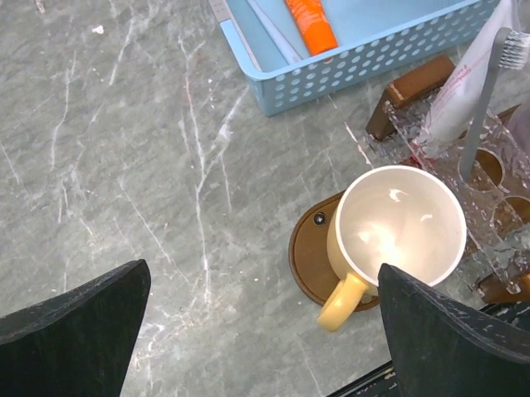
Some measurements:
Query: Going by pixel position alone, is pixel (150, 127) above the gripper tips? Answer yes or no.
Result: Yes.
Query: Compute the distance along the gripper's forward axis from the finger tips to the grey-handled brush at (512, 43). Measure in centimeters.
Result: That'd be 11.2 cm.
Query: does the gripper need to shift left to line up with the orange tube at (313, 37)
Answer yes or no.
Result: No.
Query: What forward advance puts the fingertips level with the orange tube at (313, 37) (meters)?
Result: 0.312 m forward.
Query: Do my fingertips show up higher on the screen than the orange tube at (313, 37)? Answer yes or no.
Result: No.
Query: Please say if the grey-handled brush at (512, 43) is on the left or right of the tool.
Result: Hmm, right.
